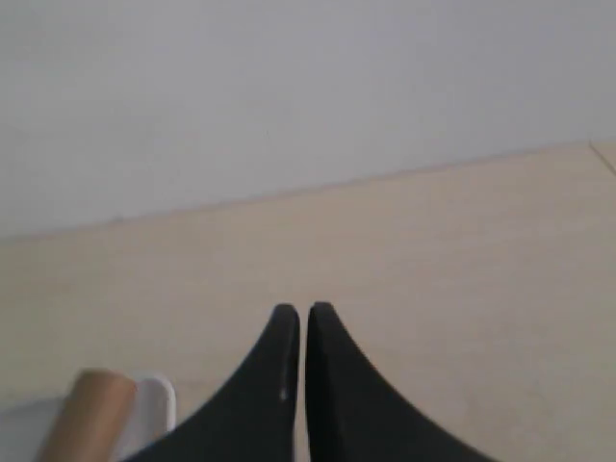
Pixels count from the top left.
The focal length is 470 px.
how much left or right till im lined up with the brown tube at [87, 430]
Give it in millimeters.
left 166
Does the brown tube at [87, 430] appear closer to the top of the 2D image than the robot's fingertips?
no
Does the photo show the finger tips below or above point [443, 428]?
above
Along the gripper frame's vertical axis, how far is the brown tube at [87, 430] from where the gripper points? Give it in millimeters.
down 215
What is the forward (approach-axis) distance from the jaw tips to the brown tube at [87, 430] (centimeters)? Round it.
19
